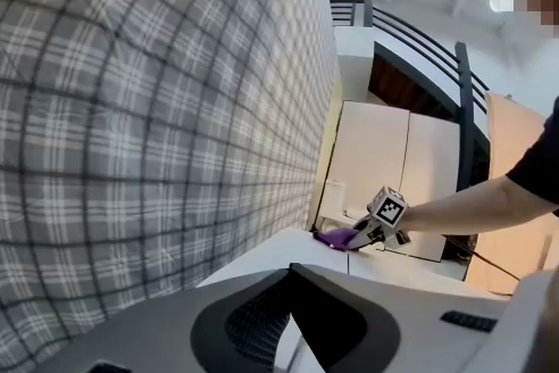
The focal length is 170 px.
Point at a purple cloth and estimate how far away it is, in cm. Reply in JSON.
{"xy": [336, 238], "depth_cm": 44.9}
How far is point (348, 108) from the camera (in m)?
2.105
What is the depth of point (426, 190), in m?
1.729
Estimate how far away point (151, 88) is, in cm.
17.3
